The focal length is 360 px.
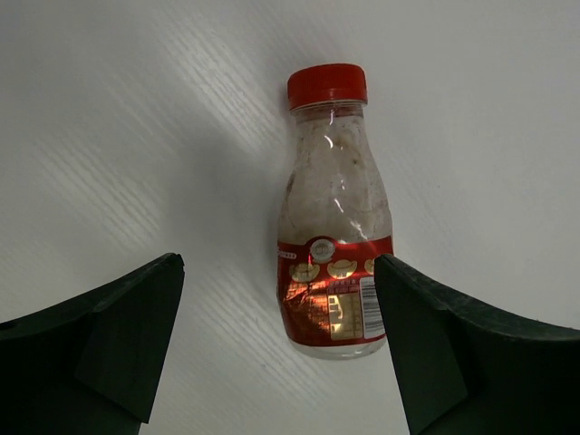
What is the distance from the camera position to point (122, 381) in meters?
0.099

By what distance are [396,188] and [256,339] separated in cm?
13.2

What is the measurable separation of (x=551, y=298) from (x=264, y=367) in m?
0.226

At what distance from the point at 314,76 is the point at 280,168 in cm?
5.9

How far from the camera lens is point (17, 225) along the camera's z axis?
187 millimetres

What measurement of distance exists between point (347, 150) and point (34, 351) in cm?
14.1

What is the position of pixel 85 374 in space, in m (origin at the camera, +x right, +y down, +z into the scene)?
(-0.048, 0.036, 0.082)

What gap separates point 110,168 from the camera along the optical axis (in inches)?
7.50

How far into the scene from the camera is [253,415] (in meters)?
0.240

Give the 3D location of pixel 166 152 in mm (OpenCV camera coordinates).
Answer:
(-70, -39, 195)

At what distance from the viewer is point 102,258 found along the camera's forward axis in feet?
0.654

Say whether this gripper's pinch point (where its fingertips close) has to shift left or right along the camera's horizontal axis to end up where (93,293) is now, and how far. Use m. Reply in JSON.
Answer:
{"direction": "left", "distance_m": 0.051}

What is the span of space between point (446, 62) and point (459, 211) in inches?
3.78

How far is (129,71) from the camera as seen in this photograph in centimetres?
18.3

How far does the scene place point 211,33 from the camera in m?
0.187

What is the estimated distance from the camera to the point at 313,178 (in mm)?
171

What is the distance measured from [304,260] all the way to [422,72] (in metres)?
0.138

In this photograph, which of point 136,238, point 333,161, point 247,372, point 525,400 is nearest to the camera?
point 525,400

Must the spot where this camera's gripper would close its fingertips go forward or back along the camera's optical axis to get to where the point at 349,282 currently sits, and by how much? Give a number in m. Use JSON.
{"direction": "forward", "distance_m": 0.027}

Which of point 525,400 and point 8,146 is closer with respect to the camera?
point 525,400

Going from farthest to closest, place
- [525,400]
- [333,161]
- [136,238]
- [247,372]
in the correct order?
1. [247,372]
2. [136,238]
3. [333,161]
4. [525,400]

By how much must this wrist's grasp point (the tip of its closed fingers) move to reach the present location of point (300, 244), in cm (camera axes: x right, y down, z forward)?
(1.0, -0.6, 2.5)

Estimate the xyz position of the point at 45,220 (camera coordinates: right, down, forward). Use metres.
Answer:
(-0.133, -0.001, 0.190)

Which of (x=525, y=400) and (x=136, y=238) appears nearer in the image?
(x=525, y=400)

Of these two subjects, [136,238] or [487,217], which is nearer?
[136,238]

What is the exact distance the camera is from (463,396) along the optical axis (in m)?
0.074

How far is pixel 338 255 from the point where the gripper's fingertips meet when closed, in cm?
3.7
